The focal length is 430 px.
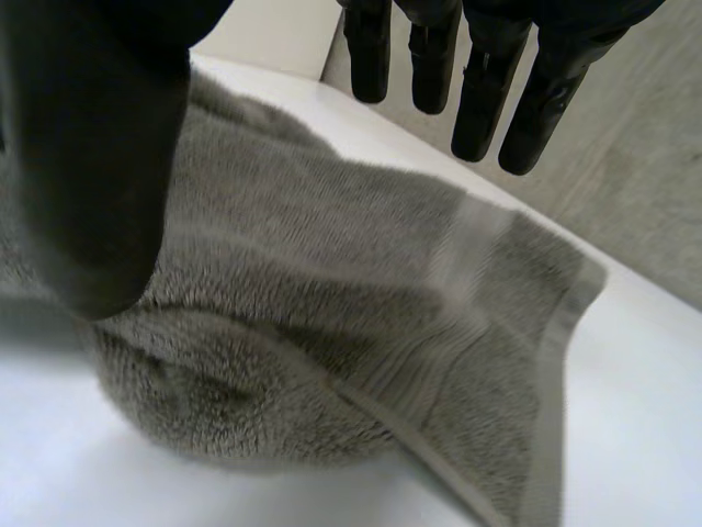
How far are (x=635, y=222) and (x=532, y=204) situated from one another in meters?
0.14

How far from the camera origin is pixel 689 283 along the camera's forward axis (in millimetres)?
530

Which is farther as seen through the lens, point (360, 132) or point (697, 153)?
point (360, 132)

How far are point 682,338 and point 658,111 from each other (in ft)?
0.93

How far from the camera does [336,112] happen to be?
710mm

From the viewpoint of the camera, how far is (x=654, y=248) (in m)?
0.55

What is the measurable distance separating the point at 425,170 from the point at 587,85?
24.7 cm

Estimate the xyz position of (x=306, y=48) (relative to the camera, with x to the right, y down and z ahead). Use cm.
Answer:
(-7.7, -40.2, 82.0)

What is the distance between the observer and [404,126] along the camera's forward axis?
0.80 metres

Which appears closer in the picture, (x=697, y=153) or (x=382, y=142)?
(x=697, y=153)

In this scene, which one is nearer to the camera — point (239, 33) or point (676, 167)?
point (676, 167)

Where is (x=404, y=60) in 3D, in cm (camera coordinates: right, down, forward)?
(10.4, -36.4, 78.7)

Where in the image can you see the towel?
(330, 298)

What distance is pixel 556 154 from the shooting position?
0.62 m

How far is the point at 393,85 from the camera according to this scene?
0.81 meters

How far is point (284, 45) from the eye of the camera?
0.79 metres

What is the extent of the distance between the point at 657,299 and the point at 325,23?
70.6 cm

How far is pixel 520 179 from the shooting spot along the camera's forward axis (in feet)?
2.17
